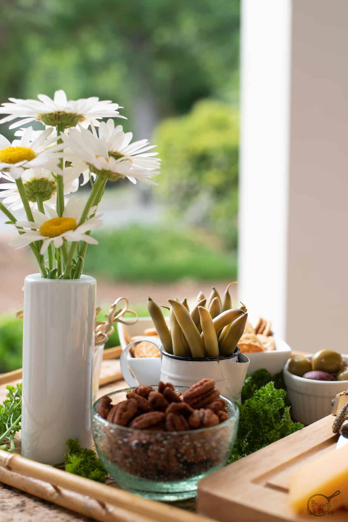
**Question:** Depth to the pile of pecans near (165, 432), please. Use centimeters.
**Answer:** roughly 62.0 centimeters

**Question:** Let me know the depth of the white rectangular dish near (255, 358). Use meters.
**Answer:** roughly 0.868 meters

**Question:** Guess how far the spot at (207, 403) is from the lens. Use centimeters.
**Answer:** roughly 66.4 centimeters

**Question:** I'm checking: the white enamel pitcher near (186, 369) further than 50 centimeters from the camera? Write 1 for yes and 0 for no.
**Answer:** 1

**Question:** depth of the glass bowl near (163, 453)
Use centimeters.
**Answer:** roughly 62.0 centimeters

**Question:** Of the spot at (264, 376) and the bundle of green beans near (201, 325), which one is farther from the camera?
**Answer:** the spot at (264, 376)

